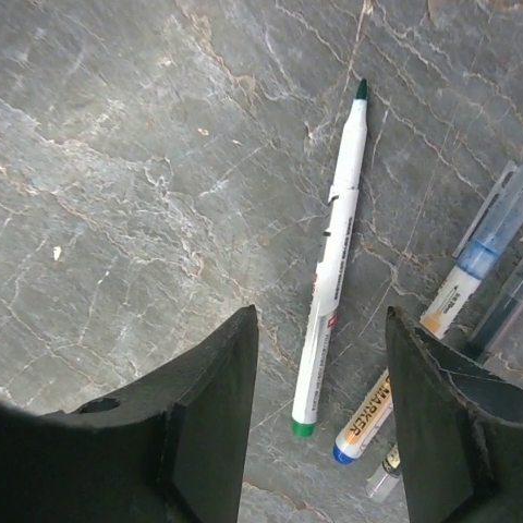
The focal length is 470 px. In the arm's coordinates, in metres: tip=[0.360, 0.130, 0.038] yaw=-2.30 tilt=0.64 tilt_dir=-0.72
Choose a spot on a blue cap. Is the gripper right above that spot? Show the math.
Blue cap: pixel (340, 457)
Going straight down, the gripper lands at: (322, 294)
Offset right in the image: about 0.006 m
Offset up in the image: about -0.068 m
Image right, in the arm's axes = (cos(yaw), sin(yaw)) = (cos(-2.30), sin(-2.30)) = (-0.666, -0.746)
Image up, in the arm's axes = (-sin(yaw), cos(yaw)) = (0.746, -0.666)
Move = offset right * image right + offset up * image up = 0.006 * (-0.666, -0.746) + (-0.068) * (0.746, -0.666) = (-0.055, 0.041) m
Goal = tip + move = (0.360, 0.130) + (-0.055, 0.041) = (0.305, 0.171) m
Distance to move = sqrt((-0.055)^2 + 0.041^2) = 0.069 m
Lined up (within 0.02 m)? 0.069 >= 0.02, so no
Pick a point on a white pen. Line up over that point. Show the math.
White pen: pixel (343, 191)
Going straight down, the gripper lands at: (322, 294)
Offset right in the image: about 0.007 m
Offset up in the image: about 0.037 m
Image right, in the arm's axes = (cos(yaw), sin(yaw)) = (cos(-2.30), sin(-2.30)) = (-0.666, -0.746)
Image up, in the arm's axes = (-sin(yaw), cos(yaw)) = (0.746, -0.666)
Move = offset right * image right + offset up * image up = 0.007 * (-0.666, -0.746) + 0.037 * (0.746, -0.666) = (0.023, -0.030) m
Goal = tip + move = (0.360, 0.130) + (0.023, -0.030) = (0.383, 0.100) m
Distance to move = sqrt(0.023^2 + (-0.030)^2) = 0.038 m
Lined up to begin with (within 0.02 m)? 0.038 >= 0.02, so no
